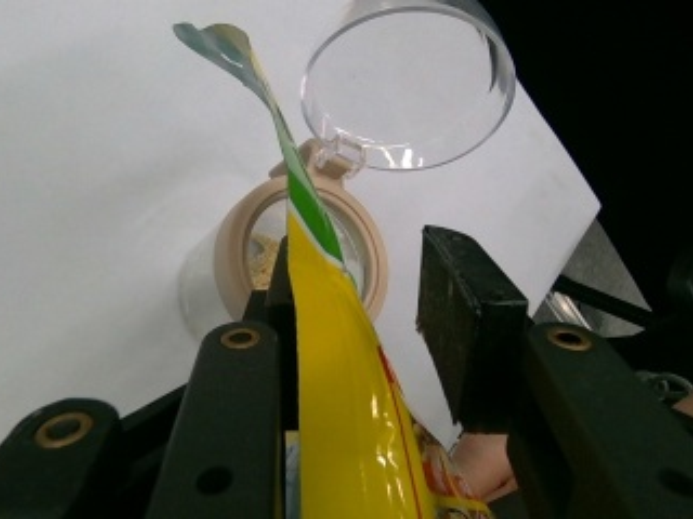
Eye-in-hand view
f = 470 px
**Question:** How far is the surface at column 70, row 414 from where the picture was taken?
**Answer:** 60mm

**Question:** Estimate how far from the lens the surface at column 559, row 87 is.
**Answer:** 1015mm

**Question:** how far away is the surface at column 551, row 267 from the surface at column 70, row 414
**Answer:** 439mm

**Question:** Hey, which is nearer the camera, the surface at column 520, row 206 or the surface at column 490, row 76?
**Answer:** The surface at column 490, row 76

